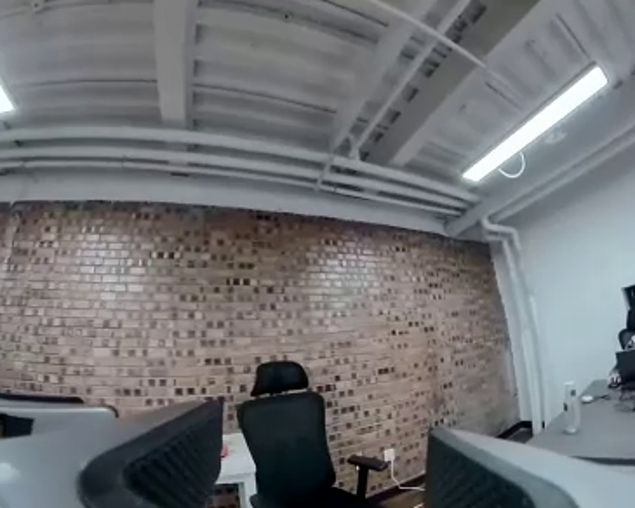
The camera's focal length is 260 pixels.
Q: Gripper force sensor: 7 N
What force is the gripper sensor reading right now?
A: The gripper force sensor reads 7 N.
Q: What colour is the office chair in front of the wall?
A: The office chair is black.
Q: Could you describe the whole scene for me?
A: This is an indoor workspace seen through a wide-angle lens, with a patterned brick wall at the back and an empty office chair in front of it. Large grey and black shapes fill the lower foreground, and a grey desk with a bottle on it stands to the right. Overhead, pale beams and pipes run across the ceiling beside bright strip lights.
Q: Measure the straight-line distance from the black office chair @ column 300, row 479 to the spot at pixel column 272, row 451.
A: 0.21 m.
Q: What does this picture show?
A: It shows an office space with a brick wall, a high-backed chair, desks and exposed pipes along the ceiling.
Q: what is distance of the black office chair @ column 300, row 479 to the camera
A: 1.03 m.
